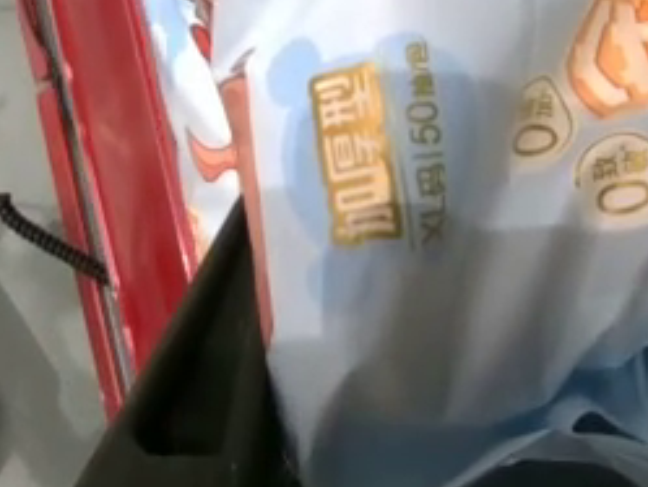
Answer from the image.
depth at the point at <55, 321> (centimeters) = 113.0
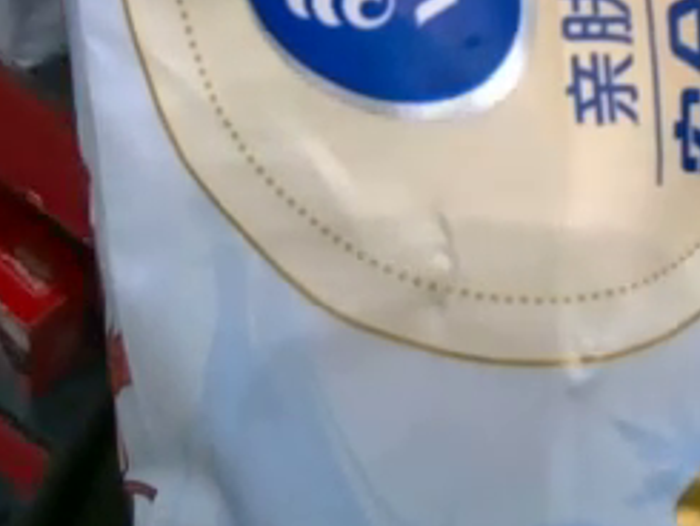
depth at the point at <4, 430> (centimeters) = 69.5
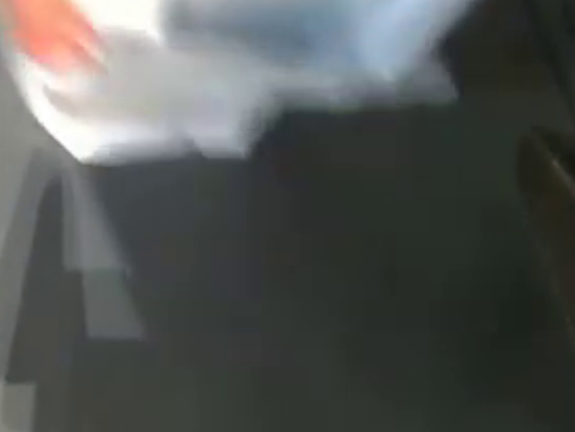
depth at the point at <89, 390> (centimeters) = 18.0
